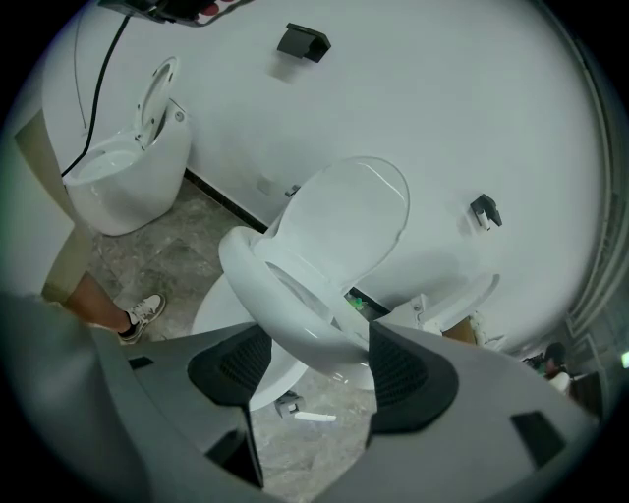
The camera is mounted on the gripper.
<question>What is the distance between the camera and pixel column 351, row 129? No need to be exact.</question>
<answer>0.52 meters</answer>
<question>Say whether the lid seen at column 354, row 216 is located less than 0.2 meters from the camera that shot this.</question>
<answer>no</answer>
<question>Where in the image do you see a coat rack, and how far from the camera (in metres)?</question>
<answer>This photo doesn't show any coat rack.</answer>
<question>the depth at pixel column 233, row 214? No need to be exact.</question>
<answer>0.97 meters</answer>
